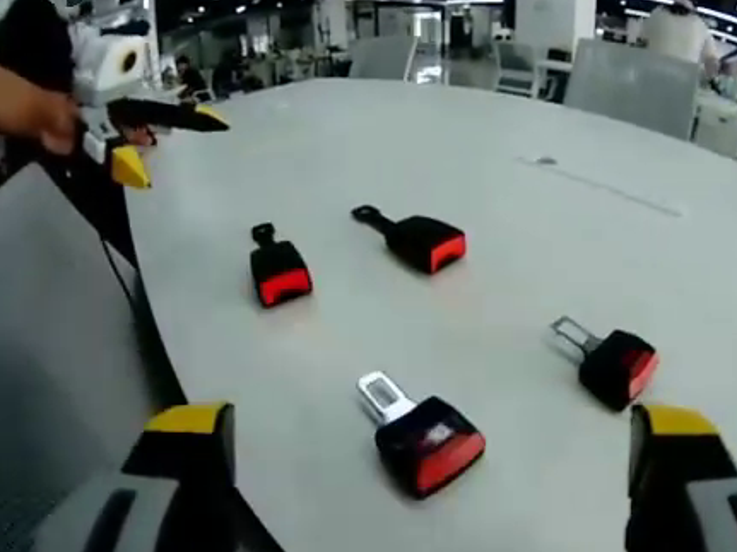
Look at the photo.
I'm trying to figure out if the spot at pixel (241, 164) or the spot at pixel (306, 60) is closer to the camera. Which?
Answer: spot at pixel (241, 164)
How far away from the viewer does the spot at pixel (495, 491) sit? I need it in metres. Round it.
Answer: 0.17
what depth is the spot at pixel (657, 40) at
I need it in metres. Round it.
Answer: 1.43
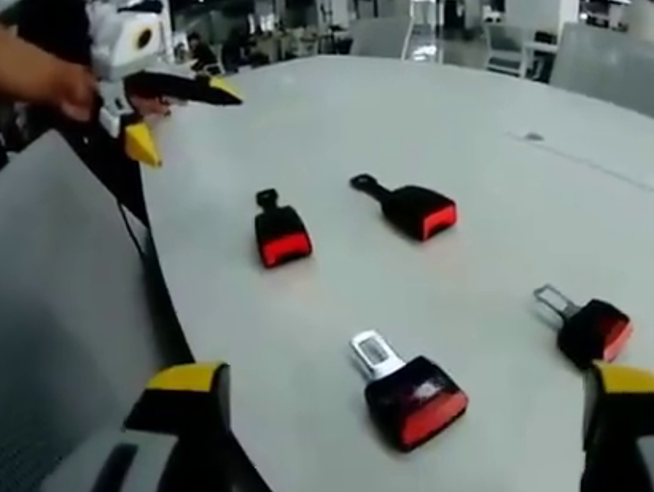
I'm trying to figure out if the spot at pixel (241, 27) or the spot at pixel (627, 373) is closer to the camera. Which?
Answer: spot at pixel (627, 373)
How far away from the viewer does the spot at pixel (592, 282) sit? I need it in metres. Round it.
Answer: 0.24
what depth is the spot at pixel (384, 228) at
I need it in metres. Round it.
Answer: 0.35
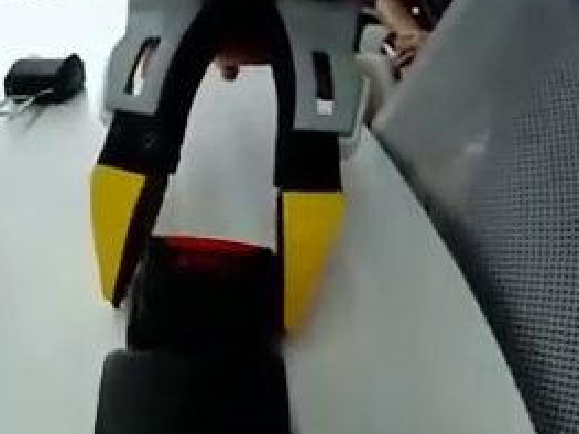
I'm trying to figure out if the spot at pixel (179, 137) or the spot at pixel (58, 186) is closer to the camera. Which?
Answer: spot at pixel (179, 137)
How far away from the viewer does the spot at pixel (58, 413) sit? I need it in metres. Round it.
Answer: 0.12
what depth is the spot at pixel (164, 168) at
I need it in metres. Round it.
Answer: 0.16
